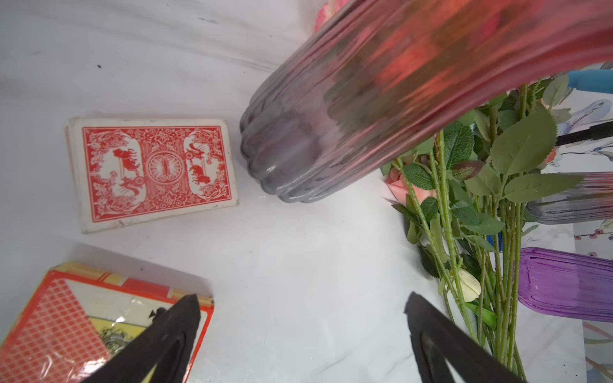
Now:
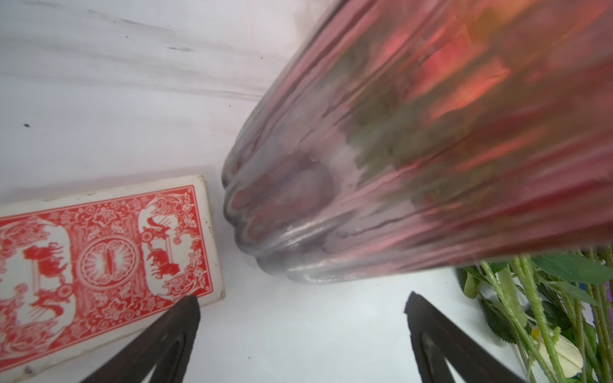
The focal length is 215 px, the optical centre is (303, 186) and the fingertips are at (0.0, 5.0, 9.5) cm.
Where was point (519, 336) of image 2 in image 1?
[442, 272]
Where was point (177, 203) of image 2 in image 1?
[209, 137]
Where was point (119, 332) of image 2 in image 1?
[172, 212]
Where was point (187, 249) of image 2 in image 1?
[215, 169]
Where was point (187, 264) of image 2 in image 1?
[215, 178]
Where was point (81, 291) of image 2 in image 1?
[149, 183]
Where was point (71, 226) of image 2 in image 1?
[141, 140]
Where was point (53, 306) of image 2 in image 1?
[133, 189]
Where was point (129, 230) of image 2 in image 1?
[178, 149]
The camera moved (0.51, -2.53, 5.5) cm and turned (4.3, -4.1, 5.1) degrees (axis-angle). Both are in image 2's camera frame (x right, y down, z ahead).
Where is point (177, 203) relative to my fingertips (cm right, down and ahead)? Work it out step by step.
Same point in image 1: (209, 137)
Lens distortion: small
Corrected for the turn = (209, 137) rotated by (-4.3, 4.1, -5.1) degrees = (225, 162)
Shift in x = 225 - 177 = 48 px
Pixels from centre = 225 - 303 = -78 px
Depth = (focal length * move right - pixels from centre * move ahead) / shift = (215 * 0.51 - (-78) * 5.5) / 48 = (109.65 - (-429)) / 48 = 538.65 / 48 = 11.2 cm
Right of the camera = (x - centre x) * depth / focal length = (177 - 303) * 11.2 / 215 = -6.6 cm
Down from the camera = (y - centre y) * depth / focal length = (203 - 186) * 11.2 / 215 = 0.9 cm
Offset = (right, down, depth) - fingertips = (-6.6, 0.9, 11.2) - (0.0, 5.0, 9.5) = (-6.6, -4.1, 1.7) cm
Would the fingertips close on that exact spot? no
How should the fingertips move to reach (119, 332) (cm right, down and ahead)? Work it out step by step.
Same point in image 1: (172, 212)
Lens distortion: small
Corrected for the turn = (172, 212) rotated by (-4.3, 4.1, -5.1) degrees = (194, 238)
Shift in y = 238 - 332 = -94 px
Pixels from centre = 238 - 186 = 52 px
Depth = (focal length * move down - pixels from centre * move ahead) / shift = (215 * (-2.53) - 52 * 5.5) / (-94) = (-543.95 - 286) / (-94) = -829.95 / (-94) = 8.8 cm
Right of the camera ~ -7.6 cm
Down from the camera ~ 5.6 cm
Offset = (right, down, depth) - fingertips = (-7.6, 5.6, 8.8) - (0.0, 5.0, 9.5) = (-7.6, 0.6, -0.7) cm
Would the fingertips close on that exact spot? no
